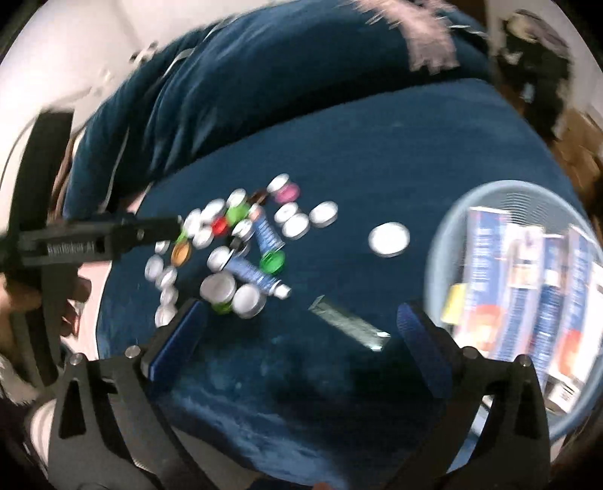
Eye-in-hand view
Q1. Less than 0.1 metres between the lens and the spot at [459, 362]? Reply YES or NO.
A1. YES

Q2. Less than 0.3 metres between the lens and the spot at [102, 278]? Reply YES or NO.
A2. NO

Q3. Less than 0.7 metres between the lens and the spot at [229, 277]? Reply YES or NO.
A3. YES

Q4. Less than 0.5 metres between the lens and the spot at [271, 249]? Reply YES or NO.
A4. YES

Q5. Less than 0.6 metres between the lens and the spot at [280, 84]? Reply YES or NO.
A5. YES

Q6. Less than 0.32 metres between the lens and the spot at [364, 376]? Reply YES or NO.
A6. YES

